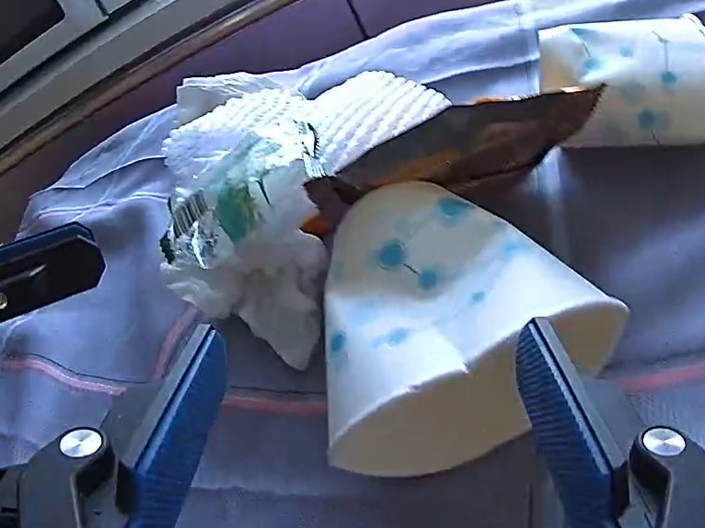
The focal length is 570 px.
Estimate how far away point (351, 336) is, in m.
0.158
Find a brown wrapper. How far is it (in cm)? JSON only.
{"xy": [456, 137], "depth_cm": 18.2}
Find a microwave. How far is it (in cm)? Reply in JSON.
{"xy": [14, 8], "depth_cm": 76.3}
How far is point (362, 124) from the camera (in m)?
0.241
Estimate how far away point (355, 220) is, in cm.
18.6
